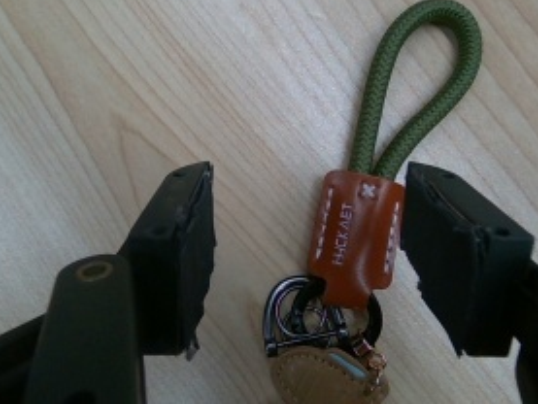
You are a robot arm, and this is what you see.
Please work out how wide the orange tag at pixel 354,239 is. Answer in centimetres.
2.5 centimetres
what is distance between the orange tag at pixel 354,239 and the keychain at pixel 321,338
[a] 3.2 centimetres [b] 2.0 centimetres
[a]
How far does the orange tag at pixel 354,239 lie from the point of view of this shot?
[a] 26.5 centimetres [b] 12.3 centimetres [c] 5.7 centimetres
[b]
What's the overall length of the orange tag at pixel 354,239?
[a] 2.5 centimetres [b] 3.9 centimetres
[b]
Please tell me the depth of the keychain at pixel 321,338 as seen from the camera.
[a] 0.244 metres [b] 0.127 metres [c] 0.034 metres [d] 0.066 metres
[b]
